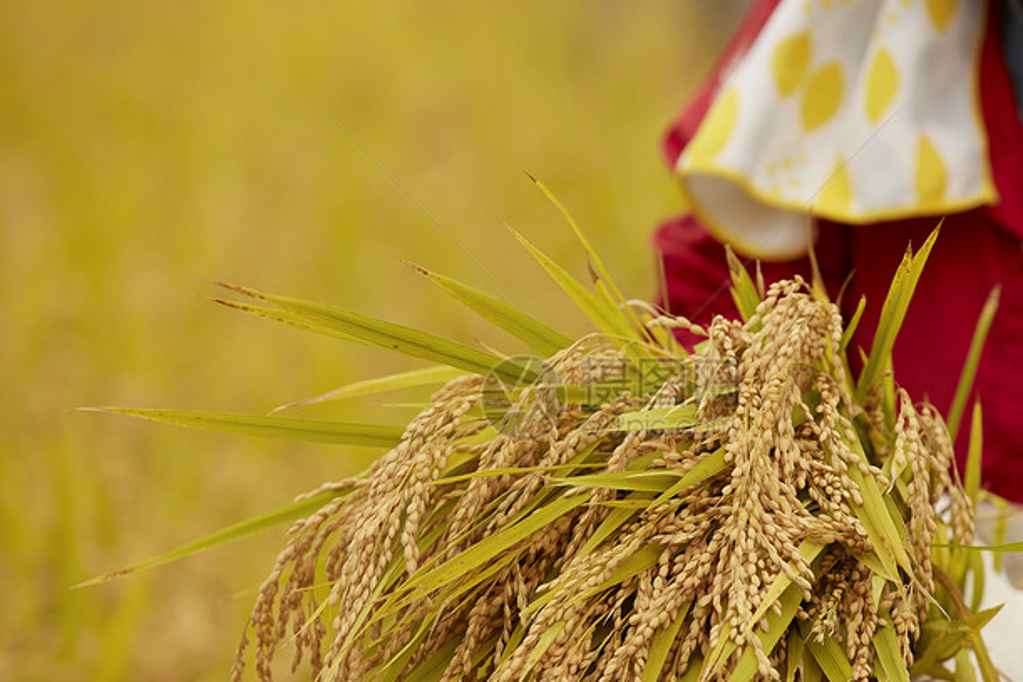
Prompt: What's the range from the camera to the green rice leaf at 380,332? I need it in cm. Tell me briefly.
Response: 83.8 centimeters, roughly.

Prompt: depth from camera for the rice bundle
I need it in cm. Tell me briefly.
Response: Somewhere near 81.3 centimeters.

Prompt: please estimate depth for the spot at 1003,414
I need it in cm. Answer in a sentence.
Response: The depth is 111.2 centimeters.

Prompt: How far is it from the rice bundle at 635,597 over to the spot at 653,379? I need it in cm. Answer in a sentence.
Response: I get 11.1 centimeters.

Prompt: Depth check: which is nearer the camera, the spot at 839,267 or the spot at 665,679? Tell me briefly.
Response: The spot at 665,679, I think.

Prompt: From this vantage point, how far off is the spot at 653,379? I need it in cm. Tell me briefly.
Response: Approximately 85.3 centimeters.

